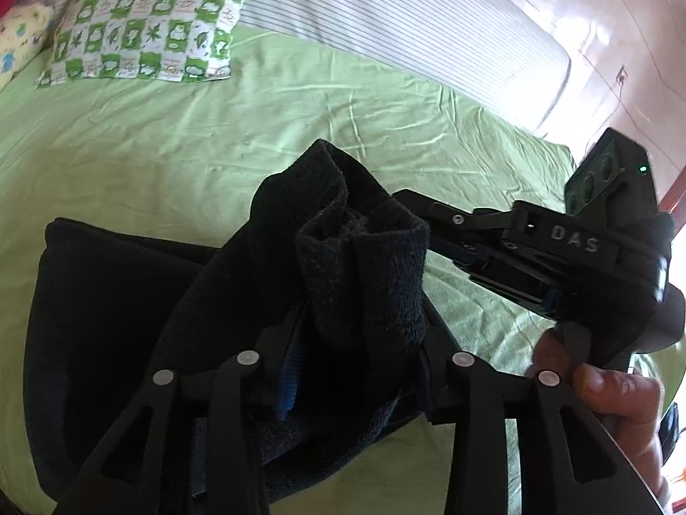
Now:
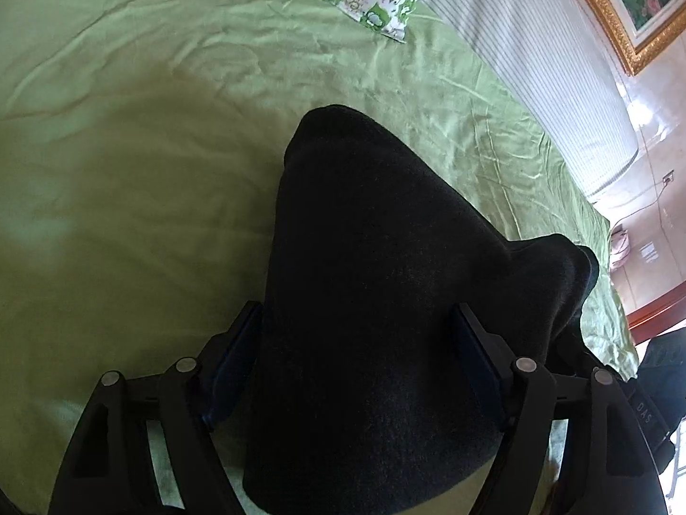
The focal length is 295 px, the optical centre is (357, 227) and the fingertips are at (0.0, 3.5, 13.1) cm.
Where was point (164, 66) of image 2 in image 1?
[10, 222]
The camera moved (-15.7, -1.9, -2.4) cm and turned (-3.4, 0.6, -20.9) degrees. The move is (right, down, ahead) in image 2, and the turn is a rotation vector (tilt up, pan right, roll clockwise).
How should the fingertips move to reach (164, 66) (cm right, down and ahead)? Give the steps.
Match in image 1: (10, 222)
Lens distortion: too large to triangulate
Depth ≈ 12.8 cm
Right of the camera ≈ -11.5 cm
Down from the camera ≈ -9.6 cm
From the fingertips = (right, down, depth) - fingertips = (-11.5, -9.6, 12.8) - (0.0, 3.5, 13.1) = (-11.5, -13.1, -0.3) cm
Between the fingers? no
